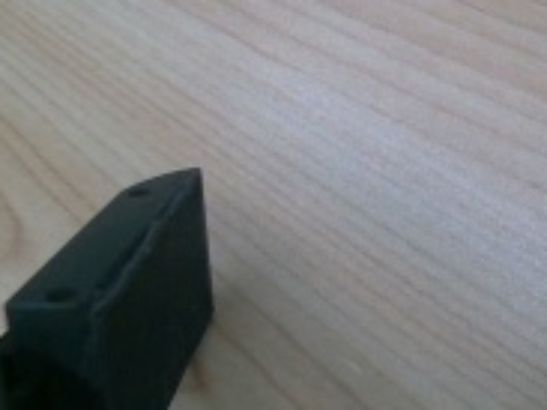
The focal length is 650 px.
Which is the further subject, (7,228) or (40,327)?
(7,228)

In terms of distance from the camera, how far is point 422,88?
0.122 metres

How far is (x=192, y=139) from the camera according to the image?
12.5 cm

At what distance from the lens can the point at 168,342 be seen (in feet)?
0.257

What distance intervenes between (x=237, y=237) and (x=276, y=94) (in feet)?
0.099

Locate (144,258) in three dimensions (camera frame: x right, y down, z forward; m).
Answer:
(-0.013, 0.006, 0.072)

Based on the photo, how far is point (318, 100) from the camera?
0.409 feet

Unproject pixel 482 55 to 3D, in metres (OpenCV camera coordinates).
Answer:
(0.042, -0.030, 0.124)

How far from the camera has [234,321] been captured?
0.356ft

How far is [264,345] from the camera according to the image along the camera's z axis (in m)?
0.106

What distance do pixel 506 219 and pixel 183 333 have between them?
58mm

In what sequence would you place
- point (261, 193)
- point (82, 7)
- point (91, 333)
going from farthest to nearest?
point (82, 7) > point (261, 193) > point (91, 333)

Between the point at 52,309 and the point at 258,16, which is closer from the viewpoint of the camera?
the point at 52,309

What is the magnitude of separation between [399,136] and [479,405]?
1.93 inches

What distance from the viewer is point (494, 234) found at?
108mm

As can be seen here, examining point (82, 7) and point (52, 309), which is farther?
point (82, 7)

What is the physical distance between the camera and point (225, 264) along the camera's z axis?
0.113m

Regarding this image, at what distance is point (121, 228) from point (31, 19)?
0.086 meters

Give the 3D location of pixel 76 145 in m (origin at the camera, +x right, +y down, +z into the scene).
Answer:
(-0.036, -0.011, 0.128)

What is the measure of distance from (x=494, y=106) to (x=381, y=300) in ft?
0.144

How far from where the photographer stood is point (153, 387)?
7.5 centimetres

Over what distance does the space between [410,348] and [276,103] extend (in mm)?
53

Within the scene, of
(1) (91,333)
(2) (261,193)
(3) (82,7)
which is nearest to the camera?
(1) (91,333)
